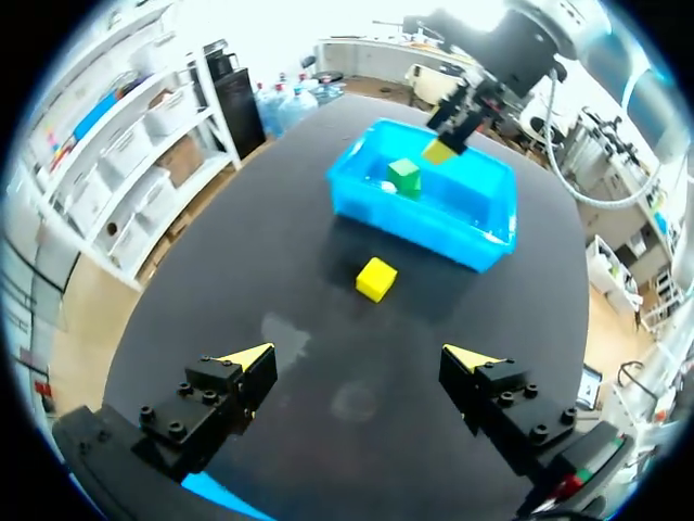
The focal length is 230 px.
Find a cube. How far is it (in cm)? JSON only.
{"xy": [376, 278], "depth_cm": 23.5}
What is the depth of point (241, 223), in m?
0.303
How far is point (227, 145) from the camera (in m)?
1.185
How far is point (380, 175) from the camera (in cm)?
33.7
